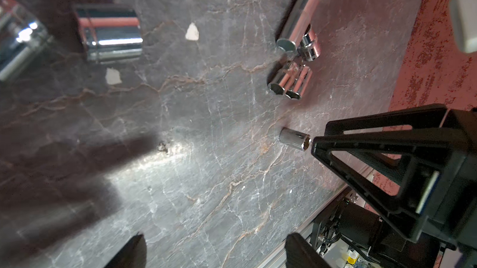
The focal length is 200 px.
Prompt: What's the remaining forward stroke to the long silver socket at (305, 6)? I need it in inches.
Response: Still 4.5 inches.

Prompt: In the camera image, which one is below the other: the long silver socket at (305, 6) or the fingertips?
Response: The fingertips appear below the long silver socket at (305, 6) in the camera image.

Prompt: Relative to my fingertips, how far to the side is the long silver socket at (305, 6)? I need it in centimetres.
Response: 6.9 centimetres right, approximately.

